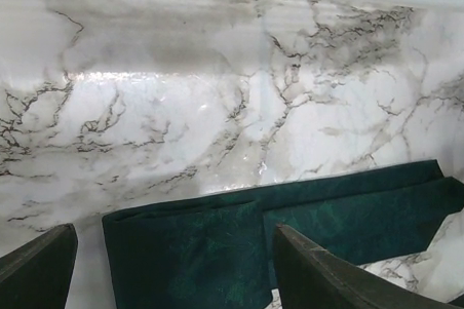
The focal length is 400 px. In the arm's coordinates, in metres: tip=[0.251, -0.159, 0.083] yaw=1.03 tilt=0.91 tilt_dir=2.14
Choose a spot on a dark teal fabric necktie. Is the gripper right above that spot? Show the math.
Dark teal fabric necktie: at (191, 260)
Where the gripper would land: (133, 218)
Offset right in the image: about 0.023 m
Offset up in the image: about -0.019 m
Image right, in the arm's axes = (cos(yaw), sin(yaw)) = (cos(1.03), sin(1.03)) = (0.515, 0.857)
Image up, in the arm's axes = (-sin(yaw), cos(yaw)) = (-0.857, 0.515)
Move = offset right * image right + offset up * image up = 0.023 * (0.515, 0.857) + (-0.019) * (-0.857, 0.515) = (0.028, 0.010) m
Target = tip + move = (0.251, -0.159) + (0.028, 0.010) = (0.279, -0.149) m
Distance to move = sqrt(0.028^2 + 0.010^2) = 0.030 m
Lined up (within 0.02 m)? 0.030 >= 0.02, so no
